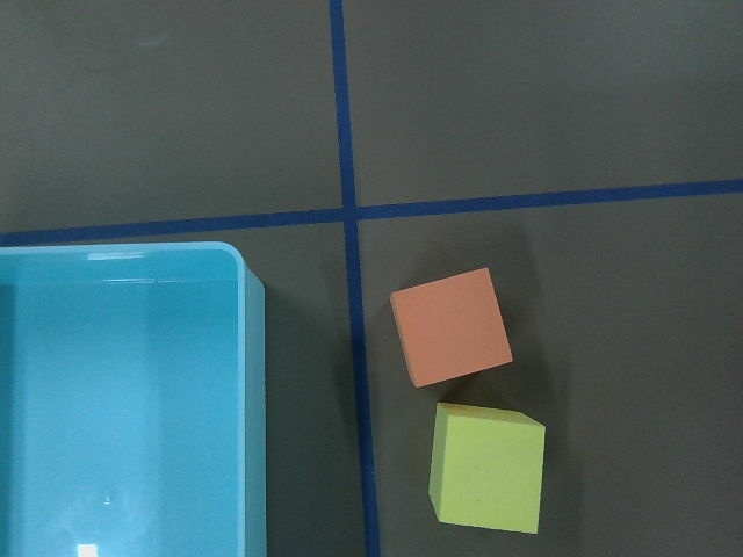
1. Find the true width of the orange cube. Report lengths in millimeters. Number only.
65
